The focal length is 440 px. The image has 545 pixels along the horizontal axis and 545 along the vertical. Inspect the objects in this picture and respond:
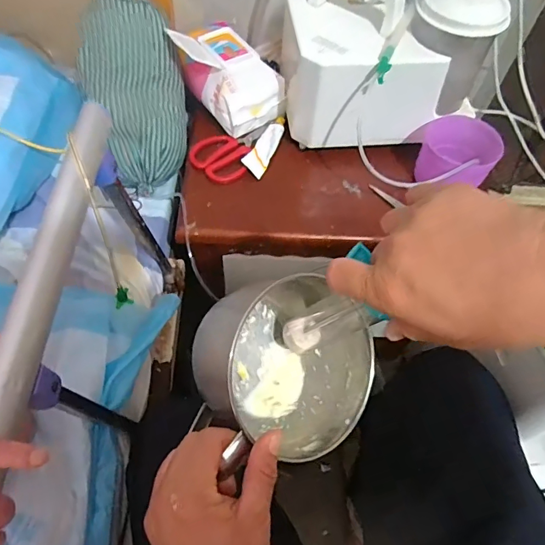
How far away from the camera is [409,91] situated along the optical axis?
62.1 cm

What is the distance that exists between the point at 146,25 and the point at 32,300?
480 millimetres

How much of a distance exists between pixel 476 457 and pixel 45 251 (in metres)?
0.496

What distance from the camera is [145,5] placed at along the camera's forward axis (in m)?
0.636

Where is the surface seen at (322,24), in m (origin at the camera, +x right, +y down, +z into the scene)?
(0.068, -0.334, 0.586)

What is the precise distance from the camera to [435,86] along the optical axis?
0.607 metres

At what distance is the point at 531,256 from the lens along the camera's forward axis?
199 mm

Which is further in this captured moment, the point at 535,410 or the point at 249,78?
the point at 535,410

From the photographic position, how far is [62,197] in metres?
0.398

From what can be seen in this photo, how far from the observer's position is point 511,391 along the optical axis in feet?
3.069

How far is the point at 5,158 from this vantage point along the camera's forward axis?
54.9 centimetres

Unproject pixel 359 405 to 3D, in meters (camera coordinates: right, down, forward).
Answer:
(0.075, 0.115, 0.375)

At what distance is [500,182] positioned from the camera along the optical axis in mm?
1142

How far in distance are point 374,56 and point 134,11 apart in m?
0.352

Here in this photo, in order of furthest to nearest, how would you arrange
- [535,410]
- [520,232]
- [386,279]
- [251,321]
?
[535,410] → [251,321] → [386,279] → [520,232]

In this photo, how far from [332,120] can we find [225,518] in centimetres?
52.7

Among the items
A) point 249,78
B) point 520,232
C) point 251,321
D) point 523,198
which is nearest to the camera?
point 520,232

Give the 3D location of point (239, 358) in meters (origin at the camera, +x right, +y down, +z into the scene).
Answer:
(-0.031, 0.082, 0.413)

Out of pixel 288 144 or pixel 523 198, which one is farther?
pixel 523 198

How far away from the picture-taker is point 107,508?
47.7 cm

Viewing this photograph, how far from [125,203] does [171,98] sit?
23.0 cm

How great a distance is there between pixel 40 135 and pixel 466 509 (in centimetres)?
70.2

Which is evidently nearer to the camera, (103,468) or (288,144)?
(103,468)
